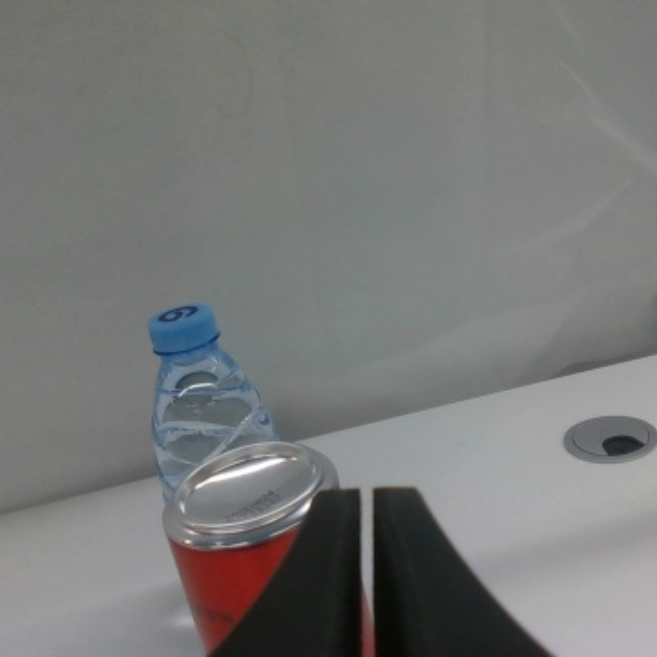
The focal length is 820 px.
Query: To push the bottle at (208, 418) off the nearer of the photo's left and right edges, which side of it do I poke, left or right?
Result: right
Query: If I pad the canvas so the bottle at (208, 418) ends up centred, which side needs no padding, left or right?
Result: right
